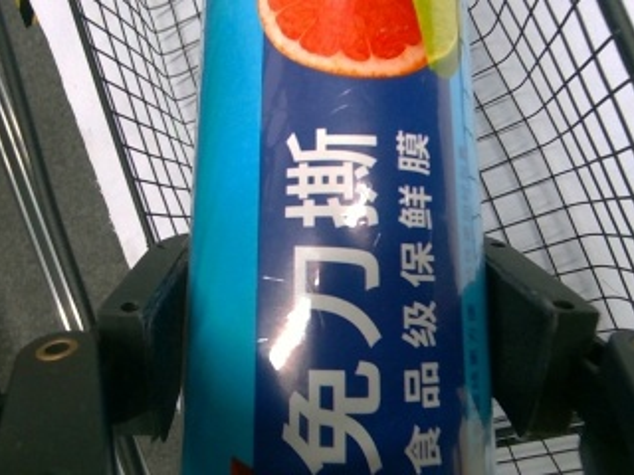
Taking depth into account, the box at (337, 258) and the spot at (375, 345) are 14 mm apart.
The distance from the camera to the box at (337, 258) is 65 mm.
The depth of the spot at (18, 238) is 1021 mm.
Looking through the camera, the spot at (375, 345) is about 65 mm away.
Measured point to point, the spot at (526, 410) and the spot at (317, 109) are 62 mm apart.
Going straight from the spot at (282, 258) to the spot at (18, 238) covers 1213 mm.
